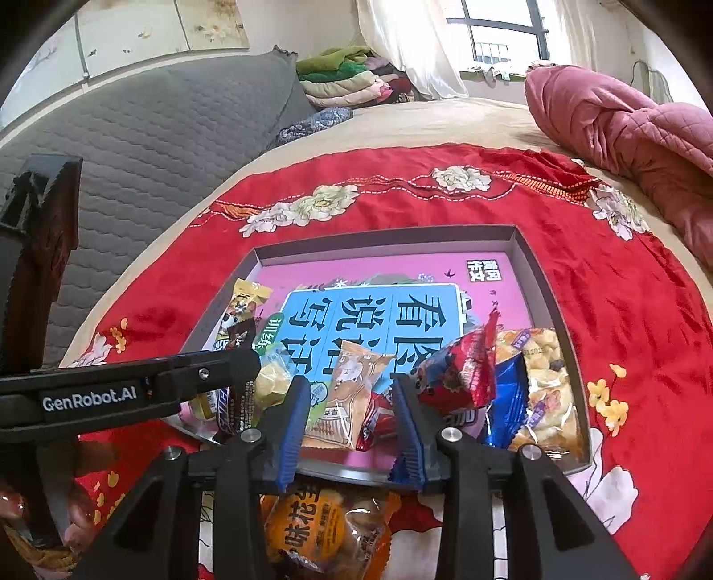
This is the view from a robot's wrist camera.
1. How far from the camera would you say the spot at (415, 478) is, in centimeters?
6.7 cm or so.
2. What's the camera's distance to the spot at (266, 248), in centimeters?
Estimated at 31.1 cm.
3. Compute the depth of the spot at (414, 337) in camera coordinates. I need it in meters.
0.204 m.
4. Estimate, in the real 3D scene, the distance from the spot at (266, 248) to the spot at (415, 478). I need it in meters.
My estimate is 0.299 m.
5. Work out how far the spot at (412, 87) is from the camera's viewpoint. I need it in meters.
1.711 m.
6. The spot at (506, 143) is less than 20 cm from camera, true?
no
